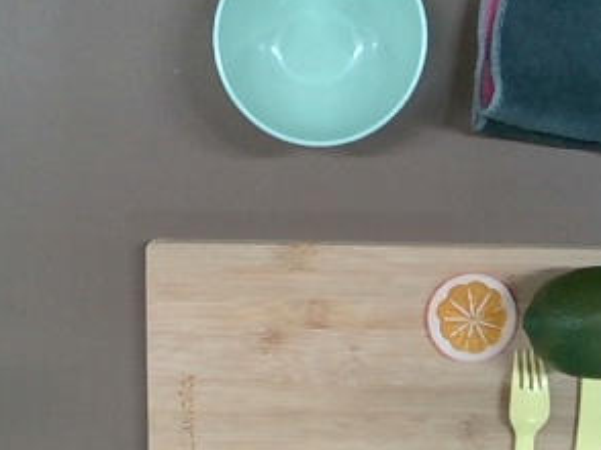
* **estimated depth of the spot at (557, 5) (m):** 0.477
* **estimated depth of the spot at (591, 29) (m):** 0.479
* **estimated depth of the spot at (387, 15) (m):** 0.462
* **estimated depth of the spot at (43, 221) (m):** 0.512
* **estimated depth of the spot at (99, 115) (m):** 0.503
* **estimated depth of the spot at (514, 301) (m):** 0.506
